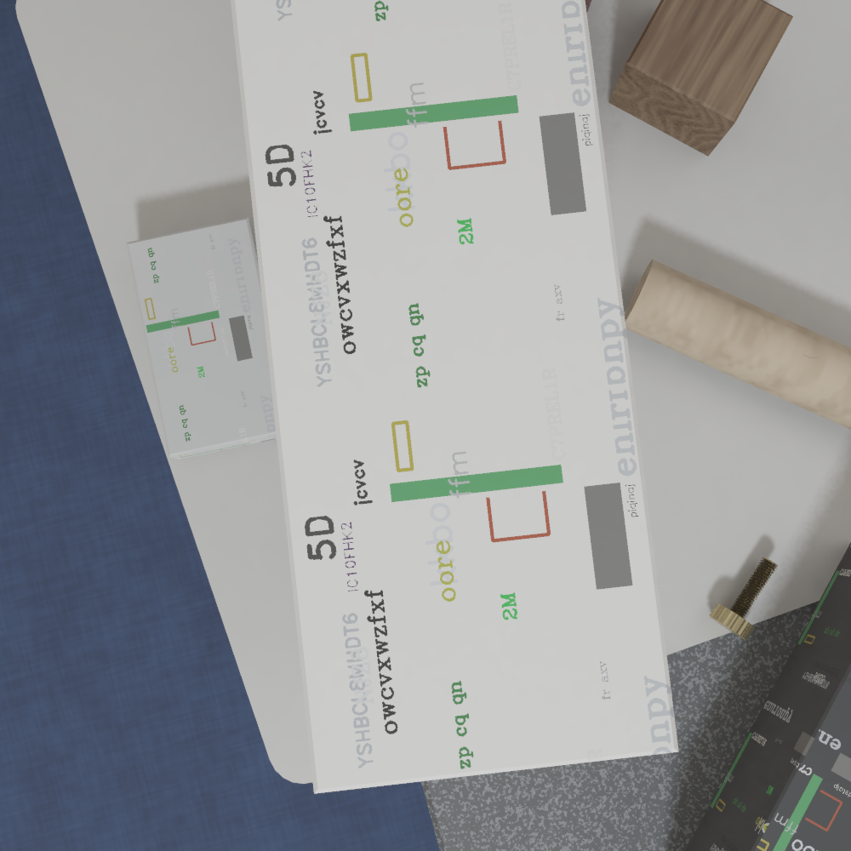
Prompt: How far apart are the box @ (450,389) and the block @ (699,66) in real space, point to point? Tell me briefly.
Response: Approximately 9.2 in.

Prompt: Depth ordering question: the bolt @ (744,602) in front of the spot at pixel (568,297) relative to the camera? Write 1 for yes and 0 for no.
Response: 0

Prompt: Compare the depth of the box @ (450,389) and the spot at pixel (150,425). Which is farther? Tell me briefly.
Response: The spot at pixel (150,425) is the farther one.

